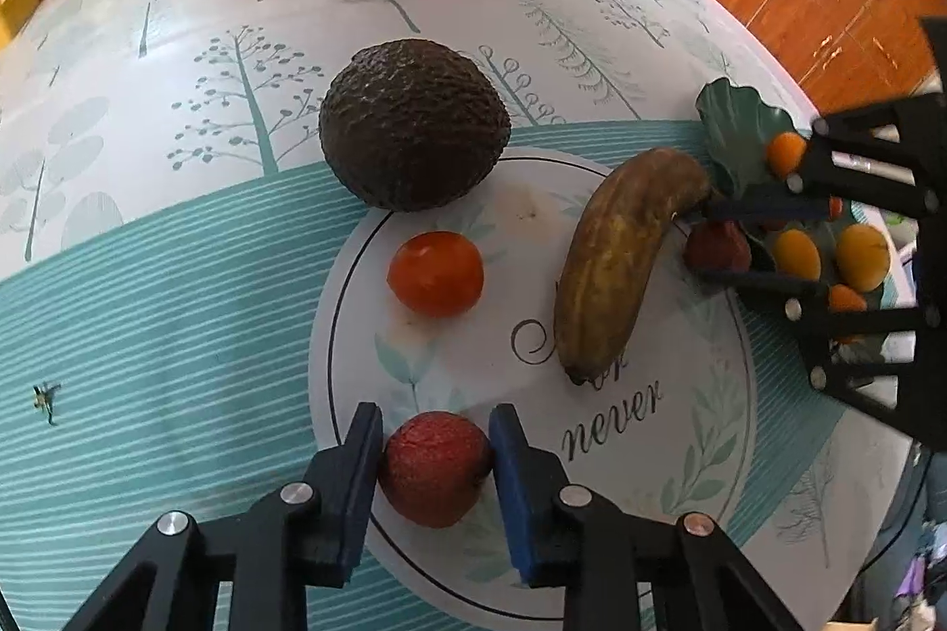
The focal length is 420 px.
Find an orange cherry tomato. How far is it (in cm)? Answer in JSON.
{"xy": [435, 272], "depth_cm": 12.6}
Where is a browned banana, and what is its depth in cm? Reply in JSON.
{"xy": [618, 260], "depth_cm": 13.0}
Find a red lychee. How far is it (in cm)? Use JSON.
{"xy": [432, 468], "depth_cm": 9.9}
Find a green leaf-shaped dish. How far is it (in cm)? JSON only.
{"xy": [736, 125], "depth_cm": 21.7}
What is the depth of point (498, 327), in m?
0.147
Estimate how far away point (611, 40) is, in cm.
24.3
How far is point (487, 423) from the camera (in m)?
0.134
